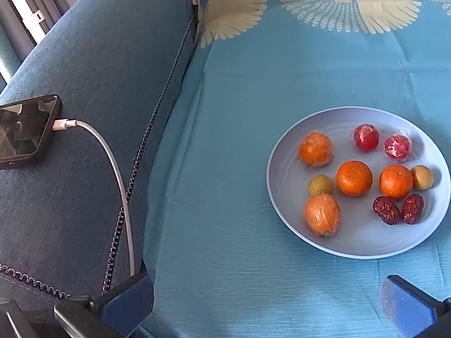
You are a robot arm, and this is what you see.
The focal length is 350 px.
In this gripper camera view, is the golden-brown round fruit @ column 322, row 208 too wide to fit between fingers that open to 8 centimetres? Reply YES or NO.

NO

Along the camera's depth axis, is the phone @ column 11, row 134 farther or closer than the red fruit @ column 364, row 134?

closer

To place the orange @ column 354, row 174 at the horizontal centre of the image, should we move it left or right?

left

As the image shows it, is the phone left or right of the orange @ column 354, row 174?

left

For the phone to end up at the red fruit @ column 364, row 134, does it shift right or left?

right

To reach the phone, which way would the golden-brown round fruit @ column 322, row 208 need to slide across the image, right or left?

left

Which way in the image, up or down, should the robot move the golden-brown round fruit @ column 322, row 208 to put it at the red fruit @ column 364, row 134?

up

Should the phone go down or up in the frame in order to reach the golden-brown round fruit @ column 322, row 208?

down

